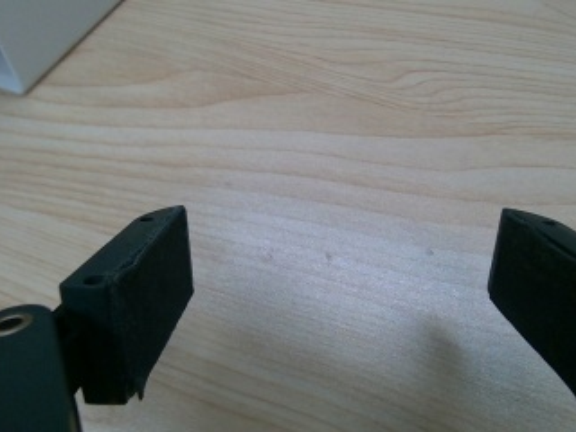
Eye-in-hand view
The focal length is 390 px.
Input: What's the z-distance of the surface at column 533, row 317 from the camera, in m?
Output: 0.079 meters
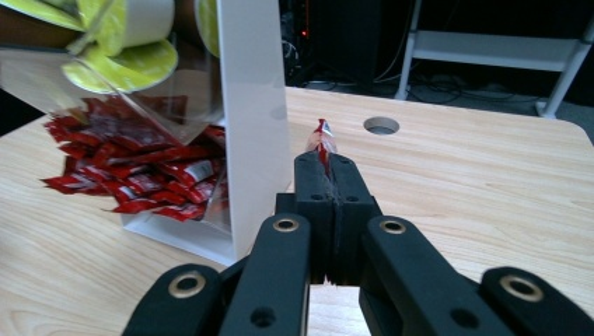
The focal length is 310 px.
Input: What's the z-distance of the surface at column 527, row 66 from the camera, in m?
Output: 1.486 meters
